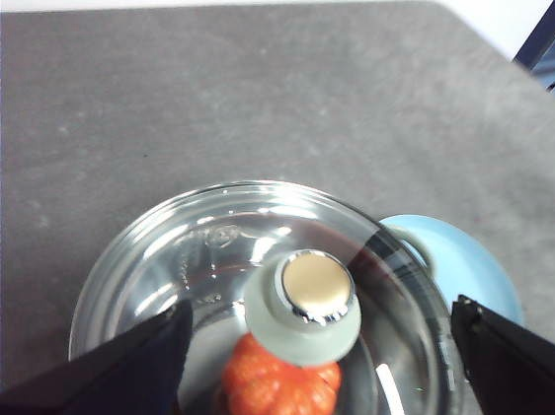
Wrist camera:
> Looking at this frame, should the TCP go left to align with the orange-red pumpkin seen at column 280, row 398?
Yes.
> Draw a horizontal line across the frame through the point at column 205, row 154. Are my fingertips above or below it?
Below.
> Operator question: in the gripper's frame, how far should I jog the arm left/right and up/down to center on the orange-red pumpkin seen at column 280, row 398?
2.5 cm to the left and 12.3 cm down.
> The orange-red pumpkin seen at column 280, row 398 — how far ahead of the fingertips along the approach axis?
10.0 cm.
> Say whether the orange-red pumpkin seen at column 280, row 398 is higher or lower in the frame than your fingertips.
Lower.
